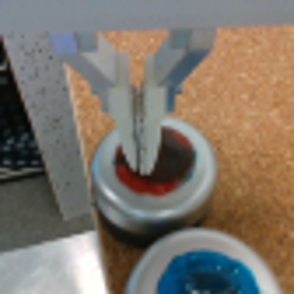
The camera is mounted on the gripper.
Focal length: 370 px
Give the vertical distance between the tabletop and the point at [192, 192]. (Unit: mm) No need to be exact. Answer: approximately 37 mm
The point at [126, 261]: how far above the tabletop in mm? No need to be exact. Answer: approximately 0 mm
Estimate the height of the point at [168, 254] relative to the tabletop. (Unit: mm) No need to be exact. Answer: approximately 41 mm
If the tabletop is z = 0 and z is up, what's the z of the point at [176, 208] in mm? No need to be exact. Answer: approximately 35 mm
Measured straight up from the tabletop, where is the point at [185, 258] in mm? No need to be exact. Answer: approximately 43 mm
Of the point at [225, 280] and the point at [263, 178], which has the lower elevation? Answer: the point at [263, 178]
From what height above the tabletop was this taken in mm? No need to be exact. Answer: approximately 195 mm
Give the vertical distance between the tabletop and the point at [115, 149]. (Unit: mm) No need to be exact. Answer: approximately 40 mm
